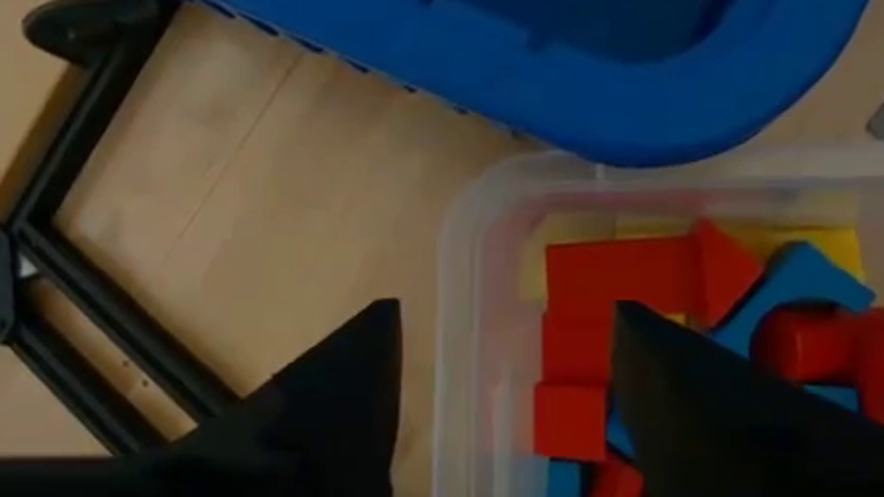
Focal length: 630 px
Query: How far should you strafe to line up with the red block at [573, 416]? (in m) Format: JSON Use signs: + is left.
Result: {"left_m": -0.035}
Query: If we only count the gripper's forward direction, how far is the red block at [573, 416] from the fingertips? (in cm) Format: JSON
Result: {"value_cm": 10.5}
